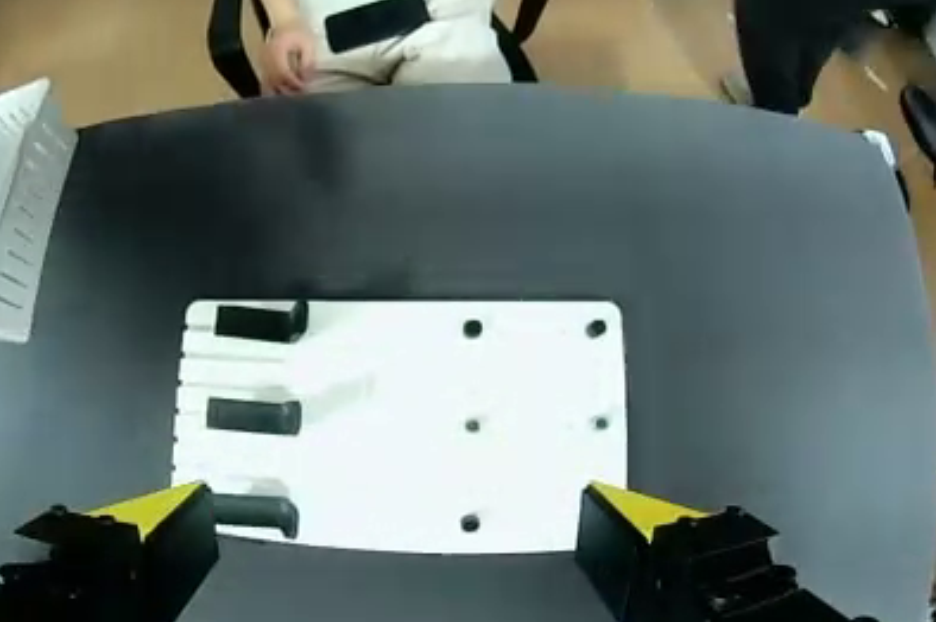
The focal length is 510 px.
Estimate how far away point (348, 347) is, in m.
0.321
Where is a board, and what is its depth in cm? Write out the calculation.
Pixel: (421, 416)
Edge pixels: (398, 551), (401, 301)
Apparent size = sqrt((401 - 398)^2 + (551 - 301)^2) = 250 px
Real size ≈ 15.9 cm
Distance from the camera = focal length * real size / apparent size = 510 * 15.9 / 250 = 32.4 cm
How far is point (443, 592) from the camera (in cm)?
28.3
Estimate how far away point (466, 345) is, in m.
0.316
